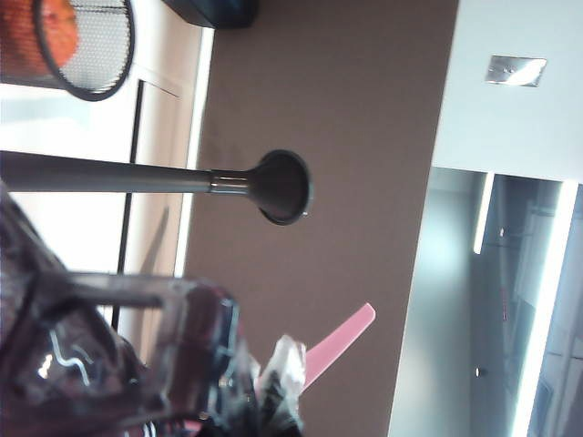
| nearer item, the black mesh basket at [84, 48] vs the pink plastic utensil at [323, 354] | the black mesh basket |
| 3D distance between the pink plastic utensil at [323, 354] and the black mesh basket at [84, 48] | 0.323 m |
